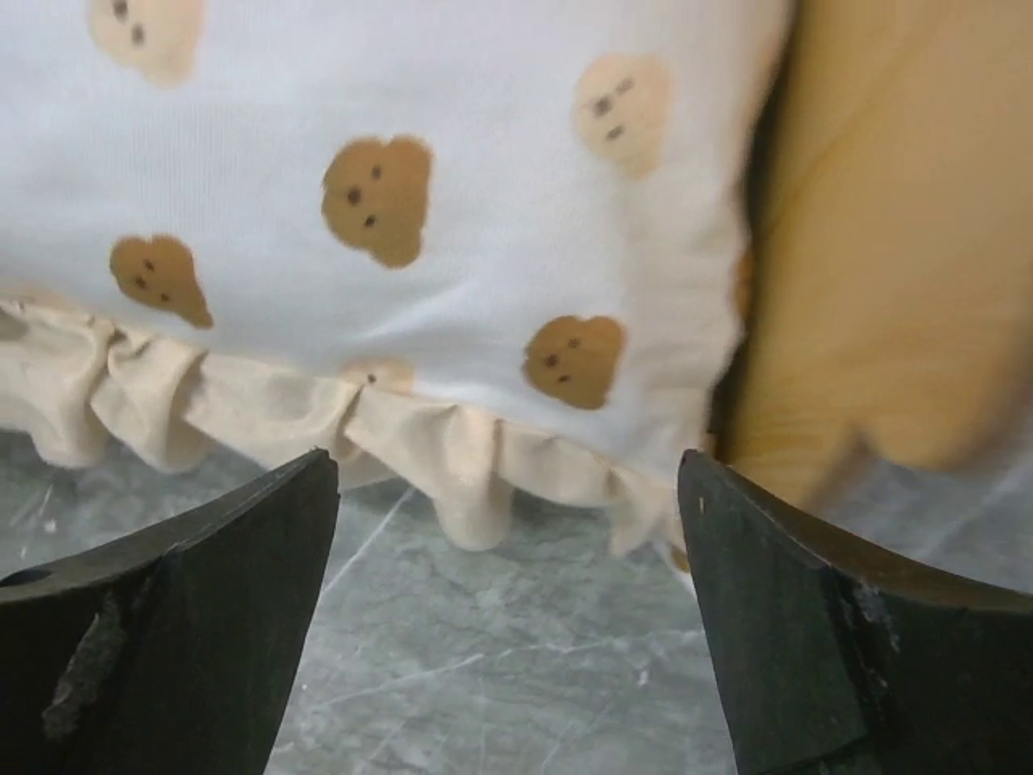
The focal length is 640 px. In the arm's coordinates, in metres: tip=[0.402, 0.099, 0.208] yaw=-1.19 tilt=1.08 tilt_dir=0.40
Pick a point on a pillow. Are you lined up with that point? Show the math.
Pillow: at (425, 241)
Going straight down, the gripper lands at: (527, 482)
Gap right in the picture ~ -0.028 m
Gap up in the picture ~ 0.072 m
Picture right, in the arm's axes = (cos(yaw), sin(yaw)) = (cos(-1.19), sin(-1.19)) = (0.372, -0.928)
Picture up, in the arm's axes = (-sin(yaw), cos(yaw)) = (0.928, 0.372)
Move = gap right * picture right + gap up * picture up = -0.028 * (0.372, -0.928) + 0.072 * (0.928, 0.372) = (0.056, 0.053) m
Target = tip + move = (0.402, 0.099) + (0.056, 0.053) = (0.458, 0.152) m
Length of the move = sqrt(0.056**2 + 0.053**2) = 0.077 m
Lined up (within 0.02 m)? 0.077 >= 0.02, so no
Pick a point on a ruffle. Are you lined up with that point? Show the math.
Ruffle: at (87, 380)
Going straight down, the gripper lands at: (527, 482)
Gap right in the picture ~ -0.173 m
Gap up in the picture ~ 0.040 m
Picture right, in the arm's axes = (cos(yaw), sin(yaw)) = (cos(-1.19), sin(-1.19)) = (0.372, -0.928)
Picture up, in the arm's axes = (-sin(yaw), cos(yaw)) = (0.928, 0.372)
Move = gap right * picture right + gap up * picture up = -0.173 * (0.372, -0.928) + 0.040 * (0.928, 0.372) = (-0.027, 0.175) m
Target = tip + move = (0.402, 0.099) + (-0.027, 0.175) = (0.375, 0.274) m
Length of the move = sqrt((-0.027)**2 + 0.175**2) = 0.177 m
Lined up (within 0.02 m)? 0.177 >= 0.02, so no
